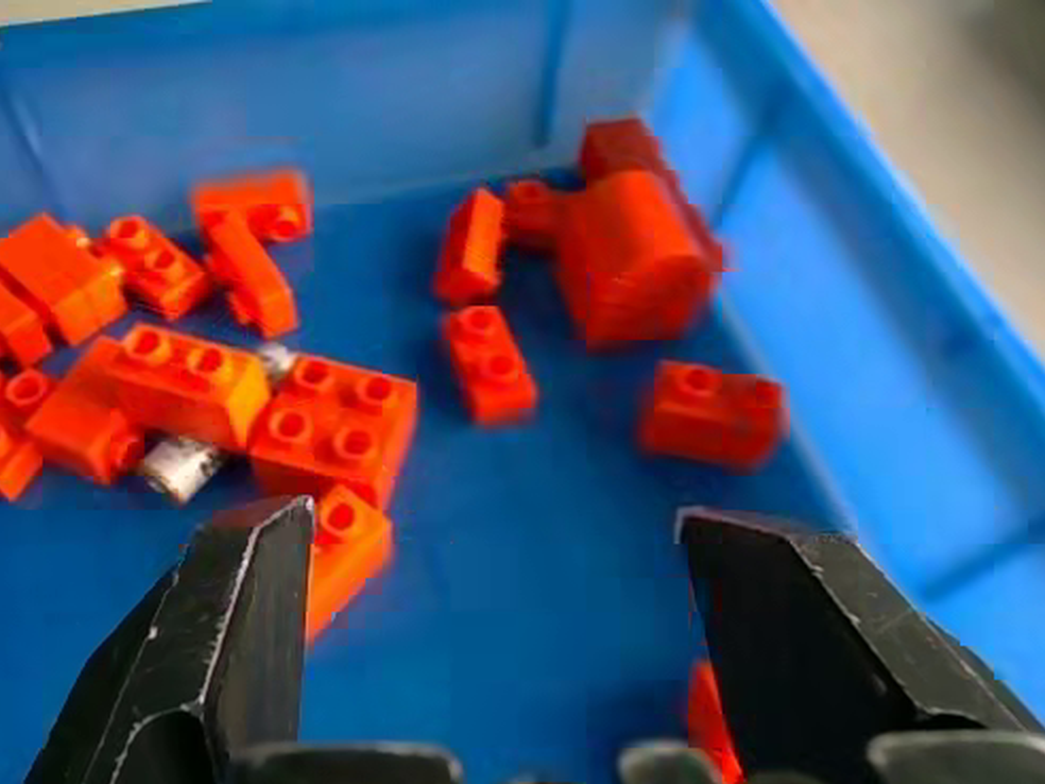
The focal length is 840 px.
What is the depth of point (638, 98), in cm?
23.7
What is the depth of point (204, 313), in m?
0.226
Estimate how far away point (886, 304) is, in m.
0.175
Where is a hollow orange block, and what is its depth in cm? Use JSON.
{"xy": [495, 381], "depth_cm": 20.6}
